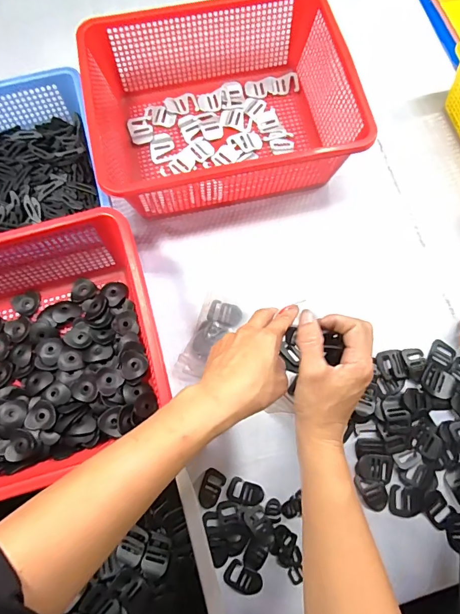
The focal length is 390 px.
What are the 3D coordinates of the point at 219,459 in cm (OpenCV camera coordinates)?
(-1.3, 18.4, 47.6)

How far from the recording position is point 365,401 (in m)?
0.490

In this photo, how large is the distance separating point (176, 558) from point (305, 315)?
0.303 m

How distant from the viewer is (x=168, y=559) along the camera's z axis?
424 millimetres

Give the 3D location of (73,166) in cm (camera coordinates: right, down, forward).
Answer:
(-22.4, -20.1, 55.8)

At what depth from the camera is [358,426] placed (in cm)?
49.0

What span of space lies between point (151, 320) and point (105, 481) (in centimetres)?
17.9

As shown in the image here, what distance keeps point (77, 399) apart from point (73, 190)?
28.8 centimetres

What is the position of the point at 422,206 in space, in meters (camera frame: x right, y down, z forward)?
(0.282, -0.148, 0.574)

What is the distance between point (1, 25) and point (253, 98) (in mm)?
468

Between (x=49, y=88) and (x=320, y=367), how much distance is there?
20.58 inches

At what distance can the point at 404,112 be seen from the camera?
2.036 ft

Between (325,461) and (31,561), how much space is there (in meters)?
0.215

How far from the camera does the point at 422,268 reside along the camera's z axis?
0.550 meters

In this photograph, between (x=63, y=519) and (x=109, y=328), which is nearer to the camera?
(x=63, y=519)

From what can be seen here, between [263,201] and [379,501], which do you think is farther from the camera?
[263,201]

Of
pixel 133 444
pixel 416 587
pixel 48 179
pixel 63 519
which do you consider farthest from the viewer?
pixel 48 179

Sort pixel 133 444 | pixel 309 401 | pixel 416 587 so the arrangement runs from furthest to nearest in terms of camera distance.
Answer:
pixel 416 587
pixel 309 401
pixel 133 444

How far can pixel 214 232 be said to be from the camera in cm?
56.3

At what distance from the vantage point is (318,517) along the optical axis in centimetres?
30.8

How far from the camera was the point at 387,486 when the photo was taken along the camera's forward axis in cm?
47.0

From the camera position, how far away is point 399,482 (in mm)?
470

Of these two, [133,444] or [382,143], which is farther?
[382,143]
